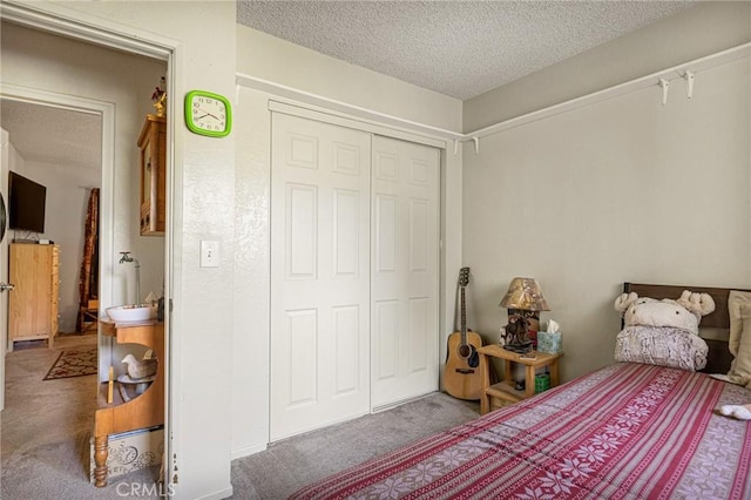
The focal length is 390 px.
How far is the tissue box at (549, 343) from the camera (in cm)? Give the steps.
Opposite edges: (537, 343), (562, 343)
Real size ~ 16.5 cm
Size in the image = 562 - 537 = 25 px
Depth = focal length * real size / size in the image = 390 * 16.5 / 25 = 257.4 cm
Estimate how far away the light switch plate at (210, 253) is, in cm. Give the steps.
Opposite edges: (209, 240), (209, 267)
Real size ~ 12.6 cm
Size in the image = 267 - 240 = 27 px
Depth = focal length * real size / size in the image = 390 * 12.6 / 27 = 182.0 cm
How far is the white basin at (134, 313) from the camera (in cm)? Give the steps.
Opposite edges: (106, 315), (155, 312)
Real size ~ 25.8 cm
Size in the image = sqrt((155 - 106)**2 + (315 - 312)**2) = 49 px
Depth = focal length * real size / size in the image = 390 * 25.8 / 49 = 205.3 cm
